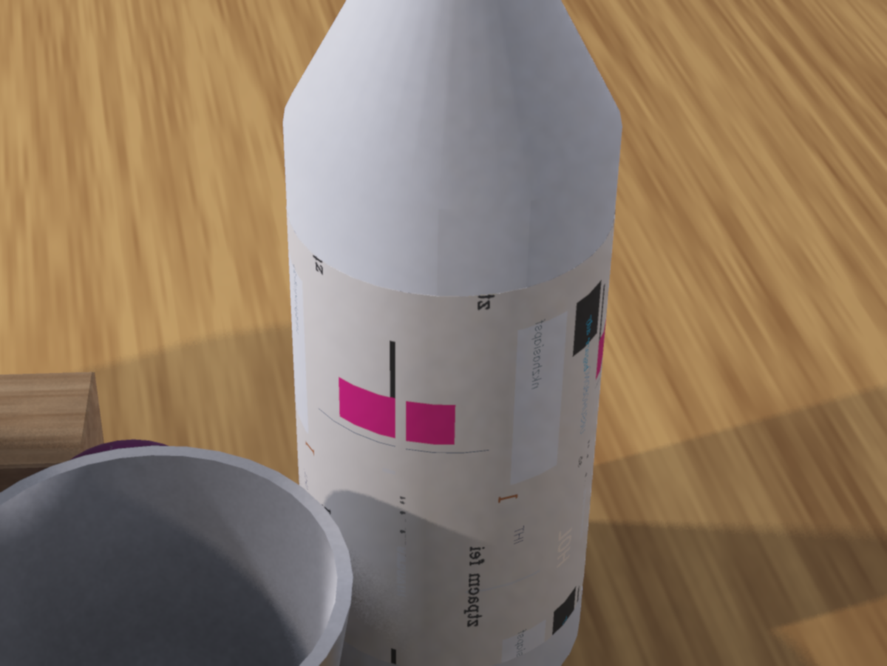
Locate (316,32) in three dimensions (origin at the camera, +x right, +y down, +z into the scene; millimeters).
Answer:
(-50, -119, 702)

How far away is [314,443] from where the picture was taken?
0.394m

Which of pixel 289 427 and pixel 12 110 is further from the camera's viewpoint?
pixel 12 110

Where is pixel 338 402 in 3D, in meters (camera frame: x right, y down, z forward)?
(-0.022, 0.015, 0.377)

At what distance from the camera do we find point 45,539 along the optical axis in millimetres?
368

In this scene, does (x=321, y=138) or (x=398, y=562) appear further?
(x=398, y=562)

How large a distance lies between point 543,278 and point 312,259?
0.157ft

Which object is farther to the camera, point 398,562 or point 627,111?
point 627,111

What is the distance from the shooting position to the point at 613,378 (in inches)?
20.78

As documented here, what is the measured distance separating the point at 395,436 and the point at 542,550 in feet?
0.169

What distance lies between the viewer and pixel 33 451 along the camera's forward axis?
447 mm

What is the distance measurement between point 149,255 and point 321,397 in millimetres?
210

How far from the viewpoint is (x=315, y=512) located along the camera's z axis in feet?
1.168

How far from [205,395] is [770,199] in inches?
8.40

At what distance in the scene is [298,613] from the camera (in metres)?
0.370

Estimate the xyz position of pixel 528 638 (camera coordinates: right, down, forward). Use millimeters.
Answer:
(20, 72, 416)

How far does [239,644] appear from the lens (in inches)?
15.30

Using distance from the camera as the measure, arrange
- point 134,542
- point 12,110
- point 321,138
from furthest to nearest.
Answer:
point 12,110 → point 134,542 → point 321,138

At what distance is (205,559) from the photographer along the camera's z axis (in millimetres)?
381

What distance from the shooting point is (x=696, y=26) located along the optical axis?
71.2 cm

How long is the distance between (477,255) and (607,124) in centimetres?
3.9

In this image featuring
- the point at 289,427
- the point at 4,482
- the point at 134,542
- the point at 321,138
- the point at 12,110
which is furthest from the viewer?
the point at 12,110

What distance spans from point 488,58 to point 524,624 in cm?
14.4
